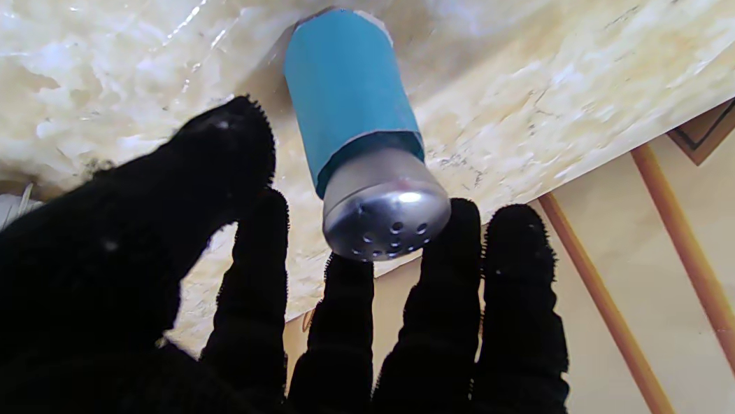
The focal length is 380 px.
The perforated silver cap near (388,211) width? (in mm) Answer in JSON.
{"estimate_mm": 34}

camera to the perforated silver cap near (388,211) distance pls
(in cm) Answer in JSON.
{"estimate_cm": 10.5}

